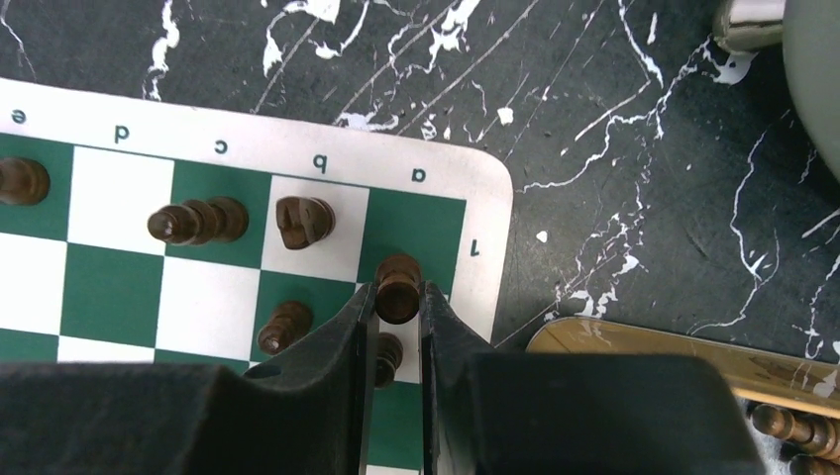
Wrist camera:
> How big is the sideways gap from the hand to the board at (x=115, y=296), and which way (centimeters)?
Left: 11.0 cm
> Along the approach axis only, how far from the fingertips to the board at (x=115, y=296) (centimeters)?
0.8 cm
